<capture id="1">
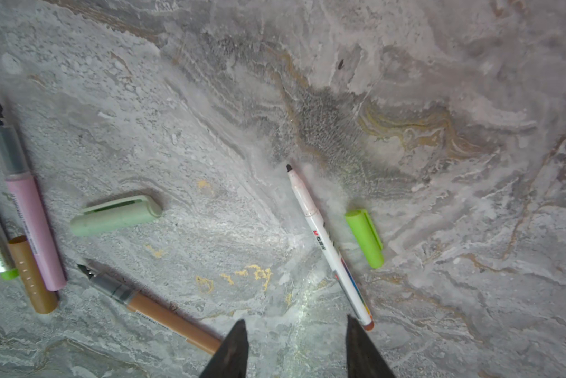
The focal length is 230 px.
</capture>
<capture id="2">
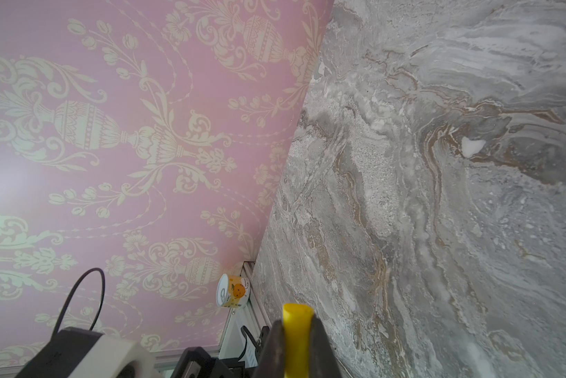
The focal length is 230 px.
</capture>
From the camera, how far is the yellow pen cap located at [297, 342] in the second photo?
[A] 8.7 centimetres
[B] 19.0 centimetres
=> A
